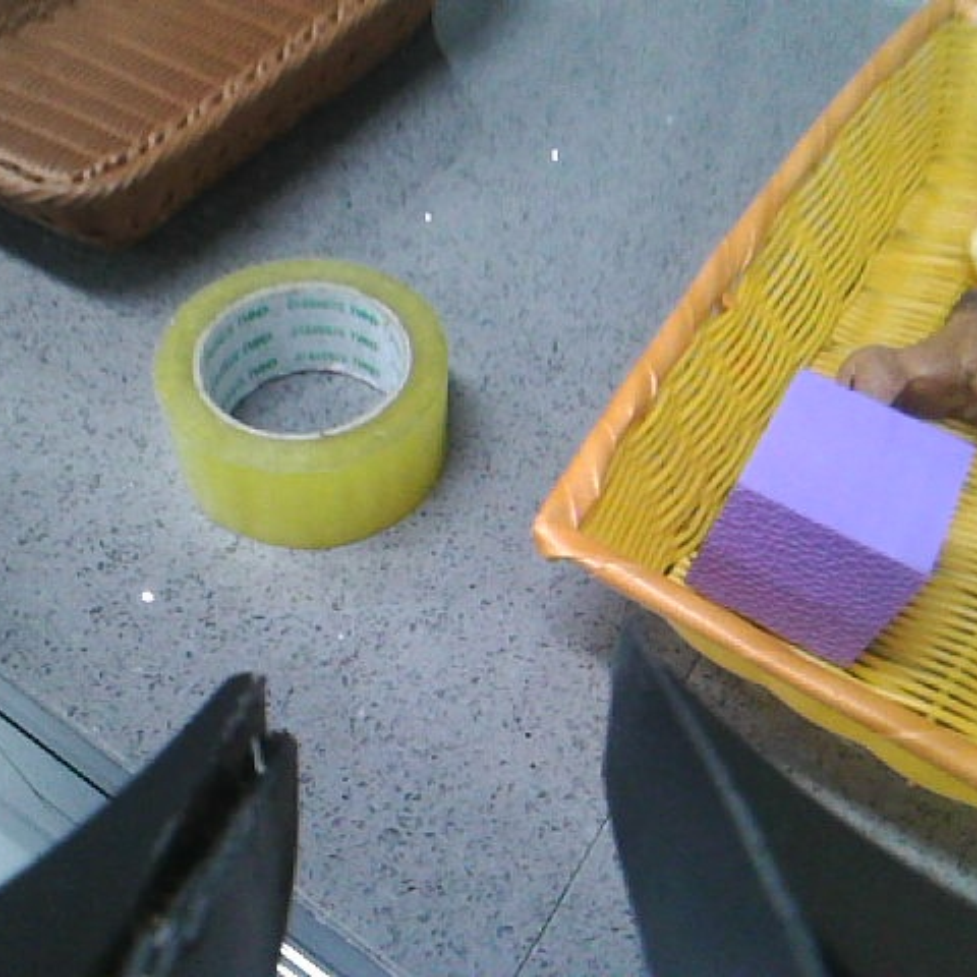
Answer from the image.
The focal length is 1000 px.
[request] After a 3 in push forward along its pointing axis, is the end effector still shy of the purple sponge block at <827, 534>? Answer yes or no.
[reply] yes
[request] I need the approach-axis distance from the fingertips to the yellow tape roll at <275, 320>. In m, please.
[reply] 0.305 m
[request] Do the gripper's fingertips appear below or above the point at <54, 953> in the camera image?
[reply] above
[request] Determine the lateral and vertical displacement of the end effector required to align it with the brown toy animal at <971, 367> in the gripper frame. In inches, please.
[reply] 8.1 in to the right, 1.2 in down
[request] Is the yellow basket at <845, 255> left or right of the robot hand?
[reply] right
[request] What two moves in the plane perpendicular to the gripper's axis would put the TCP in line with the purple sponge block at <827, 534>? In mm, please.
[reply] 115 mm to the right, 53 mm down
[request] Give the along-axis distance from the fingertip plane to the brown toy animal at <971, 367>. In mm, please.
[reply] 281 mm
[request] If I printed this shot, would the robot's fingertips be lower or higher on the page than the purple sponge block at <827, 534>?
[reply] lower
